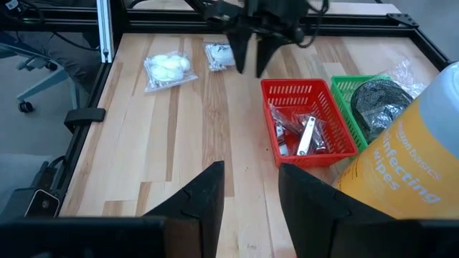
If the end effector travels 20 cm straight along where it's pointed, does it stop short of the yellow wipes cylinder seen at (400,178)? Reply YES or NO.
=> NO
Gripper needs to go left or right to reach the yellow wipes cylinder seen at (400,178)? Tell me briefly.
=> It's right for the yellow wipes cylinder seen at (400,178).
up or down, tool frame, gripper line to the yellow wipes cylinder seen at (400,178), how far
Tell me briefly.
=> That's 5.8 cm down, gripper frame.
